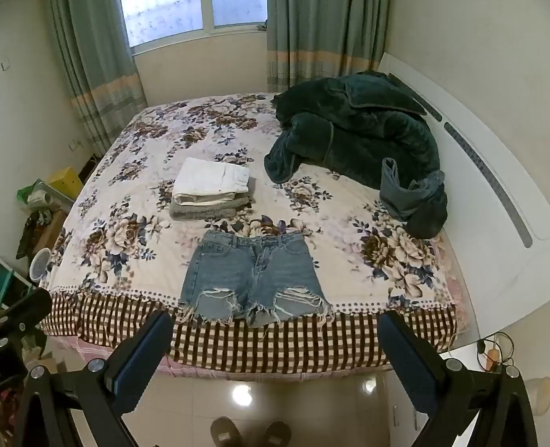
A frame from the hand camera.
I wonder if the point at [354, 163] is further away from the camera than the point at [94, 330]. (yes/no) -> Yes
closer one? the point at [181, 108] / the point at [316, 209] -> The point at [316, 209]
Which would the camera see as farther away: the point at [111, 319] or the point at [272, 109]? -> The point at [272, 109]
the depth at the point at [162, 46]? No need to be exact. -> Around 151 cm
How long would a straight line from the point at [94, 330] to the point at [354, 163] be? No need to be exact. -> Around 129 cm
